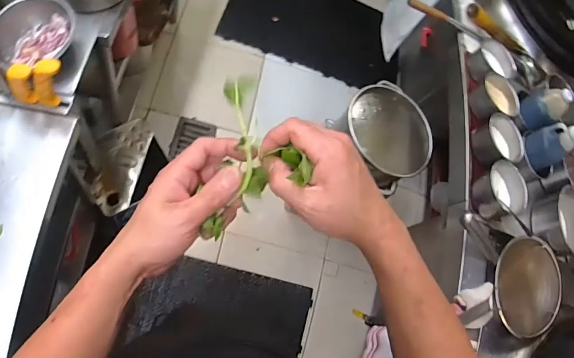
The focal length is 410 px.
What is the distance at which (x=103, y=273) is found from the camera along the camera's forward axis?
319 millimetres

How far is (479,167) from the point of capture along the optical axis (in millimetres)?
940

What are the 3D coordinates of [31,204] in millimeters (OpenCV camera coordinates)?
(-399, 28, 550)

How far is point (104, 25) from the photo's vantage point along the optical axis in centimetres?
69.6

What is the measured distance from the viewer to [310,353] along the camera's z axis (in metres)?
1.395

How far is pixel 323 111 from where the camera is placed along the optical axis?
1.820 m

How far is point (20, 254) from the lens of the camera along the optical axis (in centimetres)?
52.0

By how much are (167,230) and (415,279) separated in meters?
0.227

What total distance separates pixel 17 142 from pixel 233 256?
1.027m

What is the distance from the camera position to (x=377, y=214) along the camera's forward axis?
346 mm

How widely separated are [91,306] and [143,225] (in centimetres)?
8.5

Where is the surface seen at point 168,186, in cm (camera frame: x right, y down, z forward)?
(-10.0, 0.6, 33.8)

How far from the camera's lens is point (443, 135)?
3.593 ft

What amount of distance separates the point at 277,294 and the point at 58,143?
1.095 m

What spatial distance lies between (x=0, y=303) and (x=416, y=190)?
5.709ft

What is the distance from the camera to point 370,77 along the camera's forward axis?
6.374 feet

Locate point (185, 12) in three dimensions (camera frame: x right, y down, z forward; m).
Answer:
(-0.436, -0.814, 1.795)
